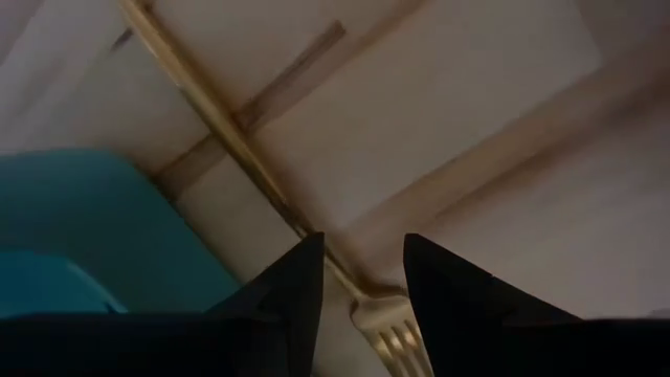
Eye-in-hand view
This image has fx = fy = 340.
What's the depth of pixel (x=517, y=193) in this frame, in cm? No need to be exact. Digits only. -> 11
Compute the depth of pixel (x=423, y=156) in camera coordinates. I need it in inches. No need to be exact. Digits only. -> 4
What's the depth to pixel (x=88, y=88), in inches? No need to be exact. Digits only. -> 4
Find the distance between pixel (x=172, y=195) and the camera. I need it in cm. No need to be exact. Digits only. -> 12
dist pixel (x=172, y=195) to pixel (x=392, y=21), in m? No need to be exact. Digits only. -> 0.09
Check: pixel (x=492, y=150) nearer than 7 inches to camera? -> Yes.
